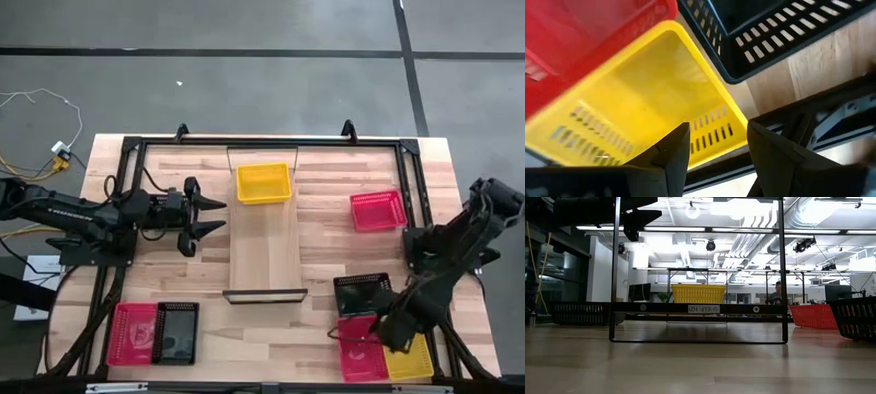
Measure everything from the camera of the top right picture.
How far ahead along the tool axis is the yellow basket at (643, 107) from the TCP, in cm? 7.9 centimetres
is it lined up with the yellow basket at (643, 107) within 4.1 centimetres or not no
